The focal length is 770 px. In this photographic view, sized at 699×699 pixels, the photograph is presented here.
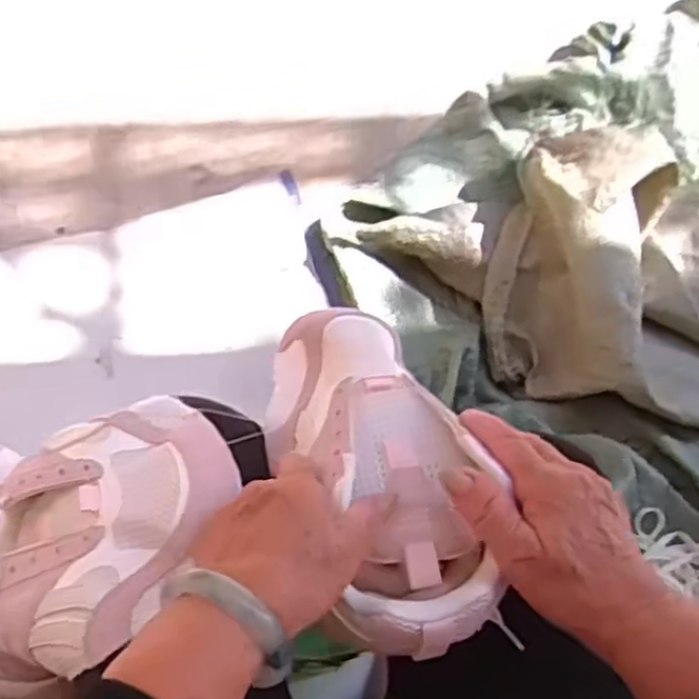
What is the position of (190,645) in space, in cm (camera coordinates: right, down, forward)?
(-6.2, 11.5, 28.0)

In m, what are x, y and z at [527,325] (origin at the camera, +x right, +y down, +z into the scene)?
(0.192, -0.014, 0.916)

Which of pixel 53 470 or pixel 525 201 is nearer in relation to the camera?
pixel 53 470

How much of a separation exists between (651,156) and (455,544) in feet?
2.209

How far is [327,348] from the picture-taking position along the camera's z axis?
0.473 metres

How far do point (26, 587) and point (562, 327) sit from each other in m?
0.641

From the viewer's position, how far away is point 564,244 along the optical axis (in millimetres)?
887

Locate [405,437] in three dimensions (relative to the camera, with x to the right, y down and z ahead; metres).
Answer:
(0.028, 0.050, 0.418)

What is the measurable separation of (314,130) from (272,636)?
828 millimetres

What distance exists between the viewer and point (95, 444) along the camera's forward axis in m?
0.423

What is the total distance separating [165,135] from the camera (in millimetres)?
1049

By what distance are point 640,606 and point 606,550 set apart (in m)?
0.030

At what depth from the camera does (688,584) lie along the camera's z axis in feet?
2.749

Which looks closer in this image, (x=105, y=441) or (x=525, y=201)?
(x=105, y=441)

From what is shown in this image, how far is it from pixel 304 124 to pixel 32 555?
768 millimetres

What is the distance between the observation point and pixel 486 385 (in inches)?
35.19

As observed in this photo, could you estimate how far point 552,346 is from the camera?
0.879 m

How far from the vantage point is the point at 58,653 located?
1.236 feet

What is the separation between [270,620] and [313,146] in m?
0.811

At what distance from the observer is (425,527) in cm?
39.1
